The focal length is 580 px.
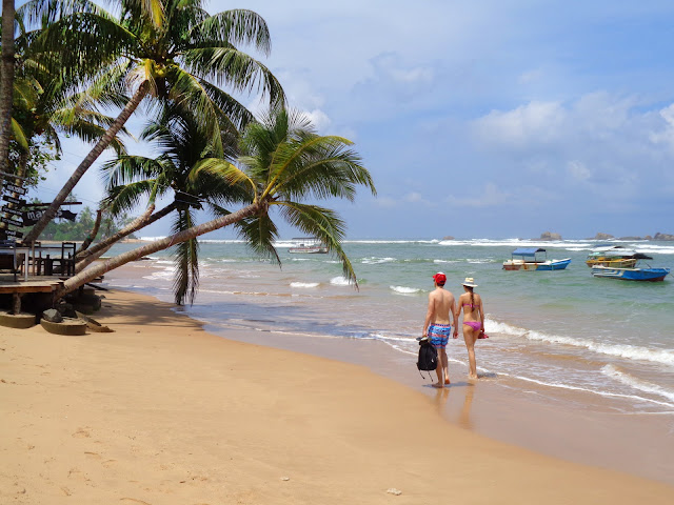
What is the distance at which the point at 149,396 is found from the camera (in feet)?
20.2

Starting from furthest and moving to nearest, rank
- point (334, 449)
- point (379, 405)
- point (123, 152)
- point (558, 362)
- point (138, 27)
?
point (123, 152)
point (138, 27)
point (558, 362)
point (379, 405)
point (334, 449)

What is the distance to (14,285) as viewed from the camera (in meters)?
10.0

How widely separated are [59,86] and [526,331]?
484 inches

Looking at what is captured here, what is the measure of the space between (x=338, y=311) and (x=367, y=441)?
41.4 ft

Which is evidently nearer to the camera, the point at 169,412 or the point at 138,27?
the point at 169,412

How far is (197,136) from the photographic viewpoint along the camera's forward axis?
14.7 m

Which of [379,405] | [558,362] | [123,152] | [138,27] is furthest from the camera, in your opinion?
[123,152]

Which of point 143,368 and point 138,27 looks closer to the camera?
point 143,368

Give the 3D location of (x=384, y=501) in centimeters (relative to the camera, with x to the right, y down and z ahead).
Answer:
(33, 173, 405)

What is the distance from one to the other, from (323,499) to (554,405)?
4.52 meters

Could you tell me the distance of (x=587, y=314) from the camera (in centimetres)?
1820

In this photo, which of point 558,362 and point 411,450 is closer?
point 411,450

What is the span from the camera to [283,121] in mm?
11438

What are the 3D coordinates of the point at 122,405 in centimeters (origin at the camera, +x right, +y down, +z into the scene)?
(-206, 147, 560)

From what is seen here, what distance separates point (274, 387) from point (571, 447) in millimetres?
3544

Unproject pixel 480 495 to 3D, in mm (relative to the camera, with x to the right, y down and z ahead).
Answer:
(1078, 1820, 4375)

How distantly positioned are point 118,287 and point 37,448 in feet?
68.4

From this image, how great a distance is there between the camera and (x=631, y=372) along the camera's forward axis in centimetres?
983

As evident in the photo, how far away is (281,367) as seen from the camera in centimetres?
891

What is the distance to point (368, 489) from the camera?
4.25 meters

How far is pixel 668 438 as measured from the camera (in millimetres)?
6172

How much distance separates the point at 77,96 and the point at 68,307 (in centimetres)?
542
